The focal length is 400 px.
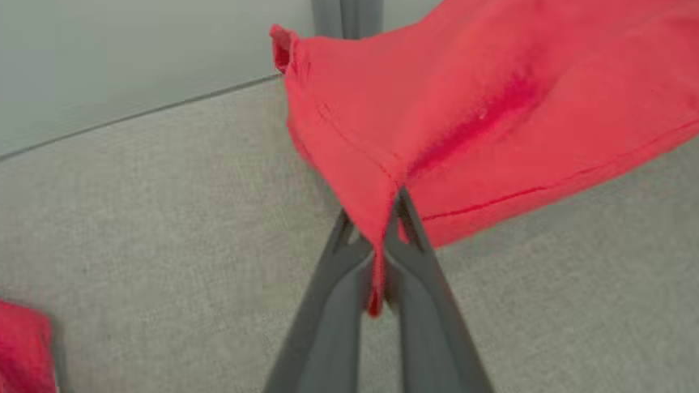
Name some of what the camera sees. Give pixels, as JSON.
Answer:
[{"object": "garment", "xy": [536, 81]}]

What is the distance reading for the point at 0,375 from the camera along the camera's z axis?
169 mm

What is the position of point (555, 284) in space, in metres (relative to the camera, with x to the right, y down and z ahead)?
(0.112, 0.048, 0.212)

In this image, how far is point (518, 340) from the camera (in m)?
0.201

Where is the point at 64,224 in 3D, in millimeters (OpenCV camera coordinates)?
(-168, 16, 239)

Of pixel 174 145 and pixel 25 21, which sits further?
pixel 25 21

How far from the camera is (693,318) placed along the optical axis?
0.666 feet

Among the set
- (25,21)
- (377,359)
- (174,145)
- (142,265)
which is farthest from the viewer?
(25,21)

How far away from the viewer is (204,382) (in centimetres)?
19.7

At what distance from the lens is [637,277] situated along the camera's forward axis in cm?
21.3

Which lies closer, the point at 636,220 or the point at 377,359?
the point at 377,359

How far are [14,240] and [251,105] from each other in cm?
16.1

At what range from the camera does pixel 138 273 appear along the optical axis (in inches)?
8.75

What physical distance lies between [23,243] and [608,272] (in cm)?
33.3

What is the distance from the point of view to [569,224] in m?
0.228

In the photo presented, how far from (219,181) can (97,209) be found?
0.074m

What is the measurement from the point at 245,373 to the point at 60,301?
0.109 metres

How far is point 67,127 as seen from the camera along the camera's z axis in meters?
0.568
